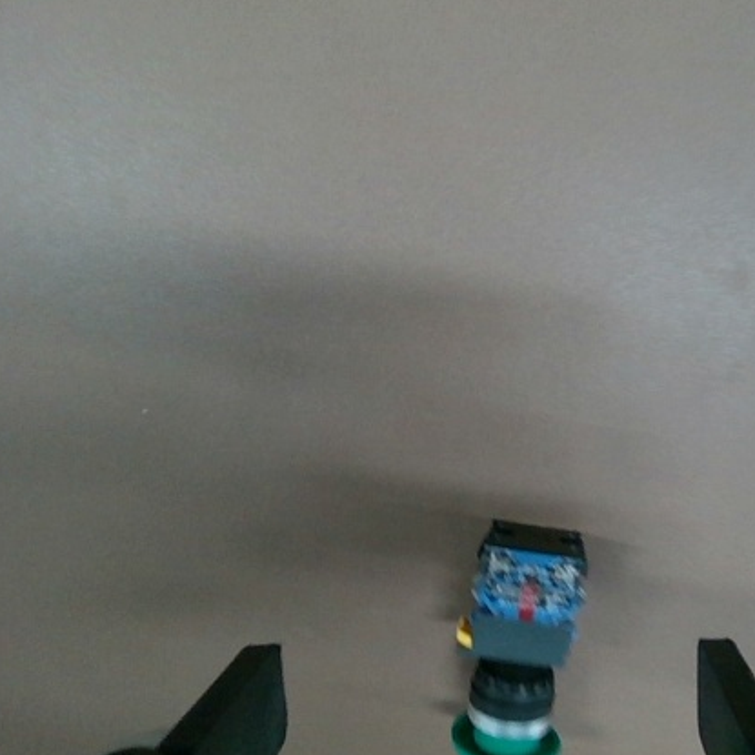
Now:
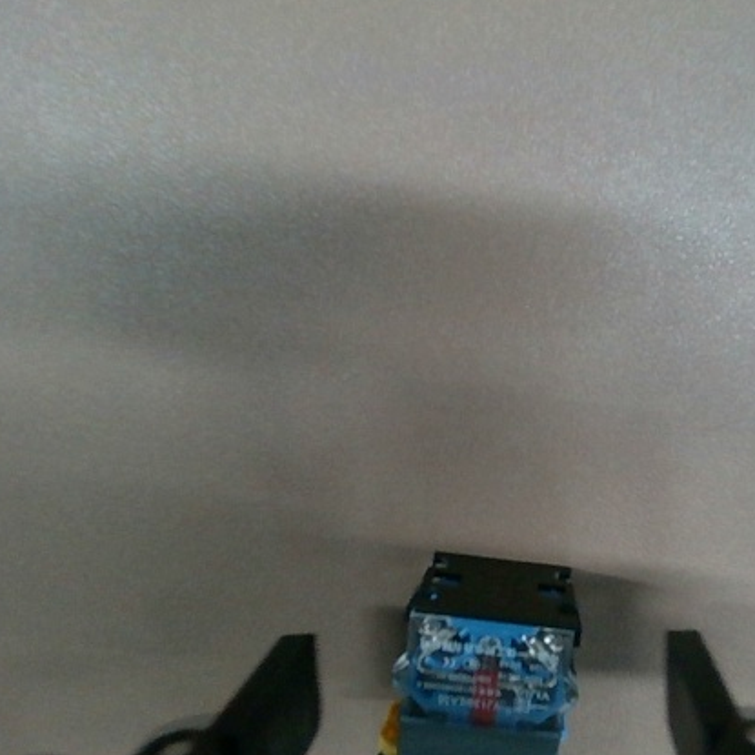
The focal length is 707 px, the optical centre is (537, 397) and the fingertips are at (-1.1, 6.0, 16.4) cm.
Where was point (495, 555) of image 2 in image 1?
[531, 521]
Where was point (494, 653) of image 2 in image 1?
[534, 573]
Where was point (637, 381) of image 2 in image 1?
[616, 410]
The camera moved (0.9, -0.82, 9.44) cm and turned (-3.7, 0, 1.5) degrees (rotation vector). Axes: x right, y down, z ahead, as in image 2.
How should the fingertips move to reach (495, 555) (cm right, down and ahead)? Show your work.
Same point in image 1: (531, 521)
Lens distortion: small
With the camera's turn undone = (531, 521) rotated by (3.7, 0, -1.5) degrees = (534, 475)
Shift in y = 475 - 555 = -80 px
Pixels from centre = 475 - 397 = 78 px
Depth = (focal length · move down - pixels from centre · move ahead) / shift = (707 · (-0.82) - 78 · 9.44) / (-80) = (-579.74 - 736.32) / (-80) = -1316.06 / (-80) = 16.5 cm
Right of the camera = (x - centre x) · depth / focal length = (495 - 537) · 16.5 / 707 = -1.0 cm
Down from the camera = (y - centre y) · depth / focal length = (555 - 397) · 16.5 / 707 = 3.7 cm
Offset = (right, down, depth) - fingertips = (-1.0, 3.7, 16.5) - (-1.1, 6.0, 16.4) = (0.1, -2.3, 0.1) cm
Between the fingers? no
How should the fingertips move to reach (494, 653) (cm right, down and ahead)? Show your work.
Same point in image 1: (534, 573)
Lens distortion: small
With the camera's turn undone = (534, 573) rotated by (3.7, 0, -1.5) degrees = (538, 525)
Shift in y = 525 - 653 = -128 px
Pixels from centre = 525 - 397 = 128 px
Depth = (focal length · move down - pixels from centre · move ahead) / shift = (707 · (-0.82) - 128 · 9.44) / (-128) = (-579.74 - 1208.32) / (-128) = -1788.06 / (-128) = 14.0 cm
Right of the camera = (x - centre x) · depth / focal length = (494 - 537) · 14.0 / 707 = -0.9 cm
Down from the camera = (y - centre y) · depth / focal length = (653 - 397) · 14.0 / 707 = 5.1 cm
Offset = (right, down, depth) - fingertips = (-0.9, 5.1, 14.0) - (-1.1, 6.0, 16.4) = (0.2, -0.9, -2.4) cm
Between the fingers? maybe
